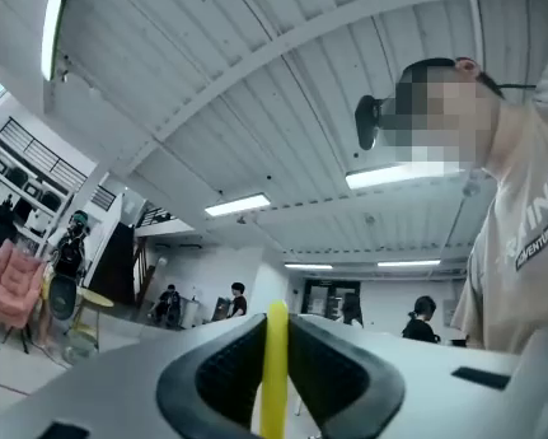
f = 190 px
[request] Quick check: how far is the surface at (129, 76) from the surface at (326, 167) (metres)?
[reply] 2.448
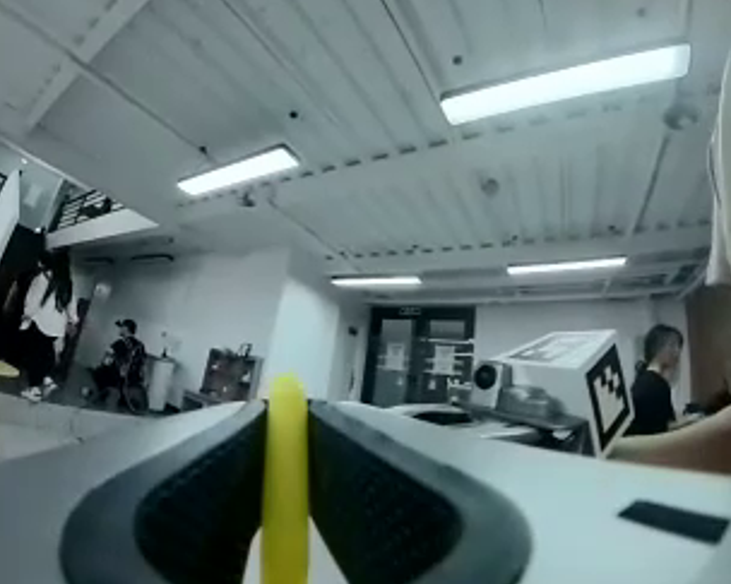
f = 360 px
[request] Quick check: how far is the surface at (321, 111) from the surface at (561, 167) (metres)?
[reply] 1.901
